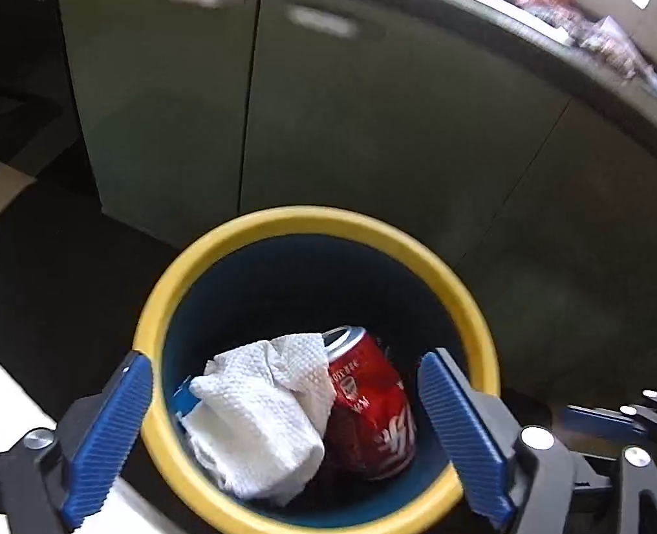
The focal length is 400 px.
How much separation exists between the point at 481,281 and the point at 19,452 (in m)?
0.668

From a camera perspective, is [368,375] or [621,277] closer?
[368,375]

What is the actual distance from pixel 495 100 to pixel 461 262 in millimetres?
286

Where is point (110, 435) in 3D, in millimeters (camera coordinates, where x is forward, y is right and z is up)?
(73, -47, -38)

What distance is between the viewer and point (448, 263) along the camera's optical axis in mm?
634

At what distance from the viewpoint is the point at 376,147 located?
51.5 cm

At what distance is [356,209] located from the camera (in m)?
0.614

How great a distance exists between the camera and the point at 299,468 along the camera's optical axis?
225mm

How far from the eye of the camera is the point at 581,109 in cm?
36.9

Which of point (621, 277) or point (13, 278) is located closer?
point (621, 277)

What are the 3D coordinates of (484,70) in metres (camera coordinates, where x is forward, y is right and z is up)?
(0.384, 0.181, 0.215)

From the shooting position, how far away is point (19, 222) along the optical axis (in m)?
0.894

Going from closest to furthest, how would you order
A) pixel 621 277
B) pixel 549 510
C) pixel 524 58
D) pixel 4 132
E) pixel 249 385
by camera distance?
1. pixel 549 510
2. pixel 249 385
3. pixel 524 58
4. pixel 621 277
5. pixel 4 132

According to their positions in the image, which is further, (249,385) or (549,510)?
(249,385)

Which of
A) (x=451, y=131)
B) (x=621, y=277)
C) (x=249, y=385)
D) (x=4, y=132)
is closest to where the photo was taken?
(x=249, y=385)

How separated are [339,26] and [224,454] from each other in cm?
43.5

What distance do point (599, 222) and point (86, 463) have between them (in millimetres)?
606

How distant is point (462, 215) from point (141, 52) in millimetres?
539

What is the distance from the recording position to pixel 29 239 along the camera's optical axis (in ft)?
2.865

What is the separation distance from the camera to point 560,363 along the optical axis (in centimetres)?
74.3

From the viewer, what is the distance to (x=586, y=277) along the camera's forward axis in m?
0.551

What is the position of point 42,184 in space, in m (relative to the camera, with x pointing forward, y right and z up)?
(0.911, -0.815, 0.235)

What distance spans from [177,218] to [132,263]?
0.226 metres
